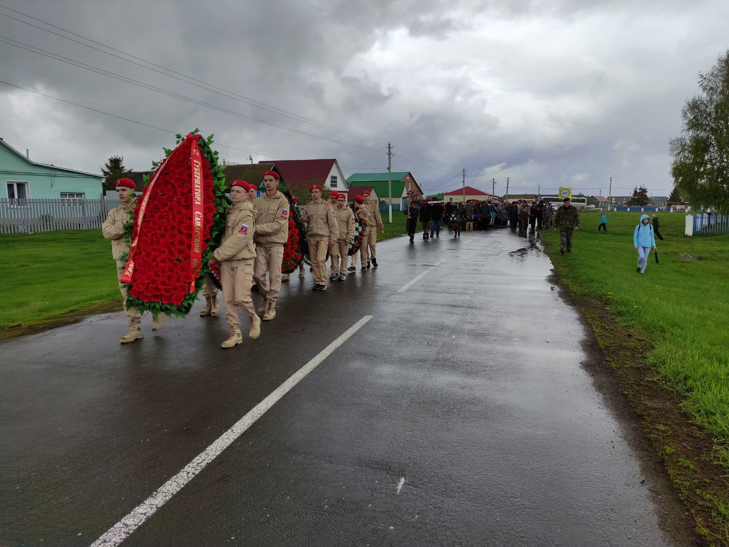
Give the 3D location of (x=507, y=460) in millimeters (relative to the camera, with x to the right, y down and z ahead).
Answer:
(987, 1290, 3529)

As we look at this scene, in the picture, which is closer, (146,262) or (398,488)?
(398,488)

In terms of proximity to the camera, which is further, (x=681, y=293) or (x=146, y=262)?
(x=681, y=293)

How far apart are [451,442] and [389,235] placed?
23.1 meters

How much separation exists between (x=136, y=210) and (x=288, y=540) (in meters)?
5.04

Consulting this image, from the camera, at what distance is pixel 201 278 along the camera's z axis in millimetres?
6648

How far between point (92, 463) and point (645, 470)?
373 cm

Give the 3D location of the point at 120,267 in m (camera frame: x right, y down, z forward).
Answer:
(-3.18, -0.08, 6.69)

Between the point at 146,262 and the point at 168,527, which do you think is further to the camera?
the point at 146,262

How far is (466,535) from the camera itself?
273 centimetres

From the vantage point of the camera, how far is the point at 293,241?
1012cm

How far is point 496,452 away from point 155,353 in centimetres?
422

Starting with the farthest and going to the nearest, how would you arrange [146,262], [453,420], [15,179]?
[15,179] > [146,262] > [453,420]

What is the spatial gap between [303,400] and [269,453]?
3.23ft

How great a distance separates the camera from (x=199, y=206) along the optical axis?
6457 millimetres

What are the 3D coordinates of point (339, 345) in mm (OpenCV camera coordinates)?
(-306, 882, 6320)

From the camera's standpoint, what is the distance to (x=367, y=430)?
3971mm

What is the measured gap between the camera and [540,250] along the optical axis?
19062 millimetres

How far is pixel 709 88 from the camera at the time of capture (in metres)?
36.2

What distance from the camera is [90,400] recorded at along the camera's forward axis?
462 centimetres

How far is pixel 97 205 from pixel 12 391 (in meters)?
25.8

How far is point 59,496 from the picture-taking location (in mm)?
3105

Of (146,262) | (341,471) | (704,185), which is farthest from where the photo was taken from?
(704,185)
